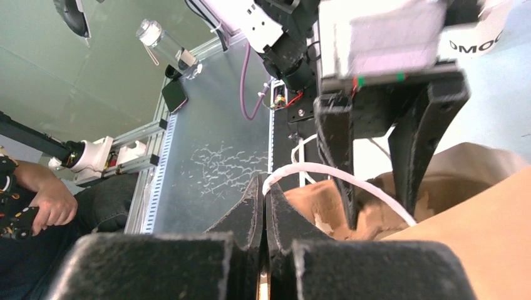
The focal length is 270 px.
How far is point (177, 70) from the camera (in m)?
0.865
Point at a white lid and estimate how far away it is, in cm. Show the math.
Location: (149, 30)
Endpoints: (143, 42), (155, 21)
Apparent span = √((155 − 143)² + (42 − 21)²) = 24 px
True span ≈ 6.7 cm
Depth = focal length × true span / apparent span = 270 × 6.7 / 24 = 75.4 cm
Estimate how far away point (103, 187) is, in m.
0.853
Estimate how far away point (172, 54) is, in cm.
80.3
